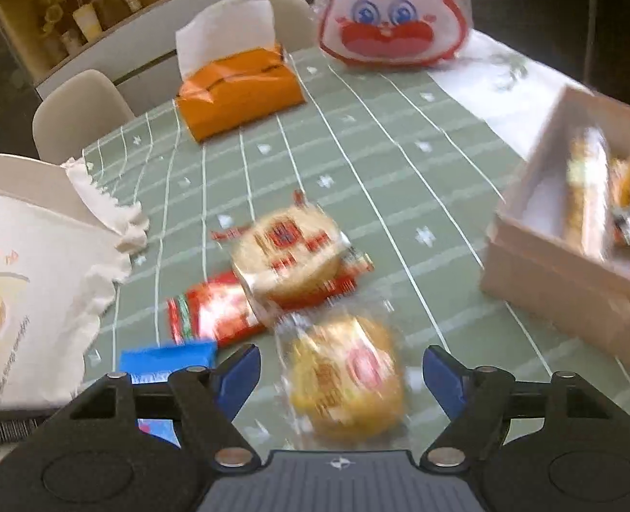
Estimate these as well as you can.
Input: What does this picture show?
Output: A black two-fingered gripper is held over a table with a green checked cloth, where several wrapped snacks lie.
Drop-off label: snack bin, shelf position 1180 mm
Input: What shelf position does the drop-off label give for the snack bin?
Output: 1180 mm
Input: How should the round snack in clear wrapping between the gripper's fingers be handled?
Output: Grip it gently from both sides so that it isn't crushed.
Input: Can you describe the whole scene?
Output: Packaged snacks, including round ones in clear wrappers and a red packet, lie on a green checked tablecloth in front of a black gripper. An orange pack of tissues and a bag with a cartoon face sit toward the back. An open box holding more packages is on the right, and a cream-colored fabric item with a ruffled edge is on the left.
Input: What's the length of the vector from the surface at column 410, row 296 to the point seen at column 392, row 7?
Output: about 37.1 cm
